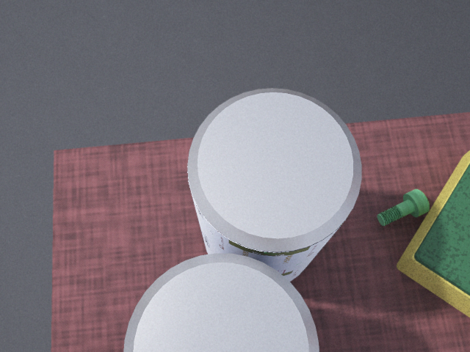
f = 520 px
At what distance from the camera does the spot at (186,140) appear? Approximately 327 mm
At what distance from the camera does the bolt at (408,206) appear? Approximately 301 mm
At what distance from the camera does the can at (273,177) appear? Approximately 190 mm
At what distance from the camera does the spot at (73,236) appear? Approximately 307 mm
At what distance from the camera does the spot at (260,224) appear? Approximately 184 mm
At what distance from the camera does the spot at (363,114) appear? Approximately 1177 mm
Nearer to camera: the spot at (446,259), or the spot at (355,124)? The spot at (446,259)
